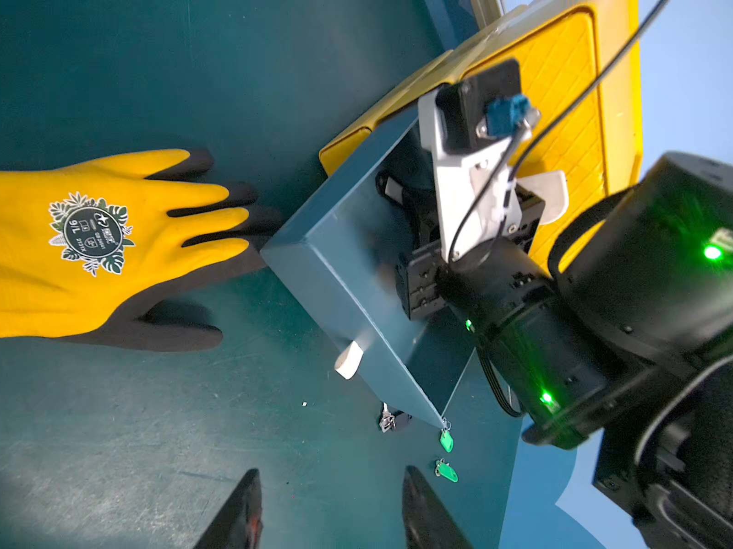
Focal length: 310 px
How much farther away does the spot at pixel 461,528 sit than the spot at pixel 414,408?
Looks like 12.2 inches.
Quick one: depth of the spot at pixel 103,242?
Maybe 6.4 inches.
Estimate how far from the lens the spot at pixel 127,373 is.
Around 7.5 inches.
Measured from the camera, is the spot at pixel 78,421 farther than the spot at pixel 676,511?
yep
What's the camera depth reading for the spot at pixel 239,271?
8.5 inches from the camera.
